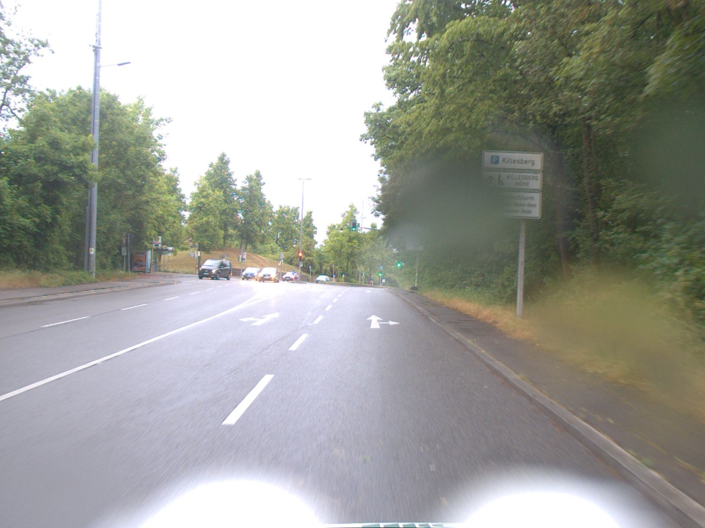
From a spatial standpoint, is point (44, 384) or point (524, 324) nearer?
point (44, 384)

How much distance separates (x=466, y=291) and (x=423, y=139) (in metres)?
8.91

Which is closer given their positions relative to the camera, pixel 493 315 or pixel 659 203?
pixel 659 203

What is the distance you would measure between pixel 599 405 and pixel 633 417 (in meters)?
0.68

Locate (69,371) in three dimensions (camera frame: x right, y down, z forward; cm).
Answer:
(-388, 141, 995)

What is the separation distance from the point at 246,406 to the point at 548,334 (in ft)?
22.8

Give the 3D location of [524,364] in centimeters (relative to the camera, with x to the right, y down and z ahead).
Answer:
(252, 140, 1033)

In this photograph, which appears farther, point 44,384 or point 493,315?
point 493,315

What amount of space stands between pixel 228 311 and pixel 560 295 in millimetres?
10065

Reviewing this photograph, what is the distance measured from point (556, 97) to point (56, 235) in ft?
86.5

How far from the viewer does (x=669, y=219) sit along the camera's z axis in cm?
1220

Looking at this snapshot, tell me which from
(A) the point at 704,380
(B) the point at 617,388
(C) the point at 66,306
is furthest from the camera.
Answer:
(C) the point at 66,306

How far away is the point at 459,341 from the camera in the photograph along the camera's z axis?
47.6ft

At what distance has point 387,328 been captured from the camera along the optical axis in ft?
57.0

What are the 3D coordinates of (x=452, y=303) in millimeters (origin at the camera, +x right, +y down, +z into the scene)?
(3716, 1406, 26194)

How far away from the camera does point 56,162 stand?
34.4 metres

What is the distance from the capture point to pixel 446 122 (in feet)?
64.0

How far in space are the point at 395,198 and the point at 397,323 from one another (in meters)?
15.1

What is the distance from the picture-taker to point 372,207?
42495 mm

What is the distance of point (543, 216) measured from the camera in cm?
2050

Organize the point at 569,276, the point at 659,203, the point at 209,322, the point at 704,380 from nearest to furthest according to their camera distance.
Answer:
the point at 704,380, the point at 659,203, the point at 209,322, the point at 569,276

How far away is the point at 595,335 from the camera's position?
435 inches

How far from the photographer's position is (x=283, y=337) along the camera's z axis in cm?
1497
